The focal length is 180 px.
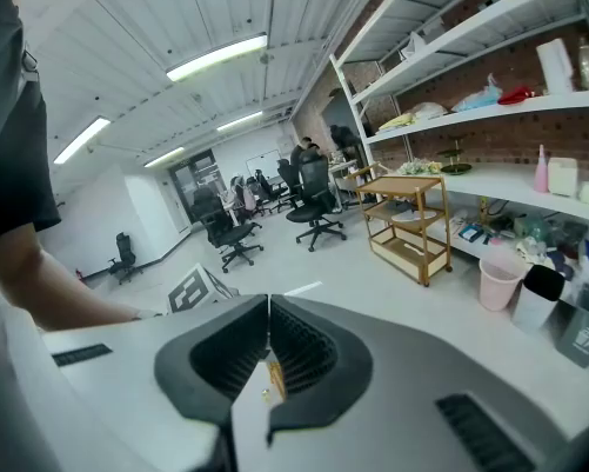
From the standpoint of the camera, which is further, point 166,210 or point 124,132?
point 166,210

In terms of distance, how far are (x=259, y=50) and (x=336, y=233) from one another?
2835mm

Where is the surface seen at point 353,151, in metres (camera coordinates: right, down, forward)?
(0.950, -1.295, 2.543)

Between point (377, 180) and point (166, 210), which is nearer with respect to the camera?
point (377, 180)

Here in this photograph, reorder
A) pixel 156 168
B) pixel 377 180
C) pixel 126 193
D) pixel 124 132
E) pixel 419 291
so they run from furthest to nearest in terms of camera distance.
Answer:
1. pixel 156 168
2. pixel 126 193
3. pixel 124 132
4. pixel 377 180
5. pixel 419 291

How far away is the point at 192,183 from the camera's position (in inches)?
168.16

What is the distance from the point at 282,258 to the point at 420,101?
2.29 metres

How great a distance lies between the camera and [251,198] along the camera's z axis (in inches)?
123.48

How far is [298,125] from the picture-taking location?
14.802 feet

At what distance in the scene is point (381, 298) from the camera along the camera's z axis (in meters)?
1.19

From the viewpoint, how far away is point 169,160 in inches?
155.62

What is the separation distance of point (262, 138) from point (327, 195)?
364.2 centimetres

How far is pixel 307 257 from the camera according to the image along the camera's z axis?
202.8 centimetres

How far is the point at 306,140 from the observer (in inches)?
118.28

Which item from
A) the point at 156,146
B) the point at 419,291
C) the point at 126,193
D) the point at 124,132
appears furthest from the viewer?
the point at 156,146

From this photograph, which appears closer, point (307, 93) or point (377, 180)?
point (377, 180)

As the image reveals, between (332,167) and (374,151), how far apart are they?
73.3 centimetres

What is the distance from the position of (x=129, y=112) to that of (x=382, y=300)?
392.6 centimetres

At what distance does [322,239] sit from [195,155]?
13.823ft

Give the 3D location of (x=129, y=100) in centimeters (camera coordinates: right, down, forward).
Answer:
(-231.6, -185.6, 141.9)

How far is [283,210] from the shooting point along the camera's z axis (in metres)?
4.42

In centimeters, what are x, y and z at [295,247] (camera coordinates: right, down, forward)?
(1.7, 15.6, 234.6)

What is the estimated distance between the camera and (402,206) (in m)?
1.28
